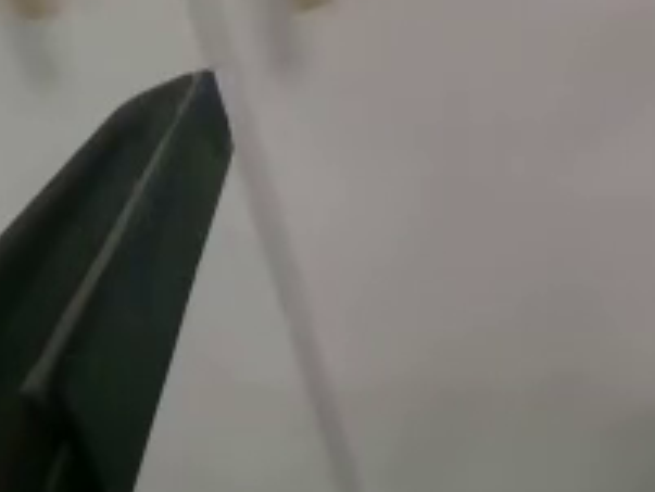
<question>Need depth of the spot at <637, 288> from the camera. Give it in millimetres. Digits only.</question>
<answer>415</answer>
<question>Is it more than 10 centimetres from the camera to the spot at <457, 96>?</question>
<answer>yes</answer>
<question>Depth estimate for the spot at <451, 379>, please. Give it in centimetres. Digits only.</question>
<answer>47</answer>
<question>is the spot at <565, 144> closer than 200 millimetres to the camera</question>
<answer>no</answer>
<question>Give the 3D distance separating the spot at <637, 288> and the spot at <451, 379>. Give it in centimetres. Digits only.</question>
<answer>10</answer>
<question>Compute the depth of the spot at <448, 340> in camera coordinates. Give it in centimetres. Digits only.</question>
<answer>45</answer>
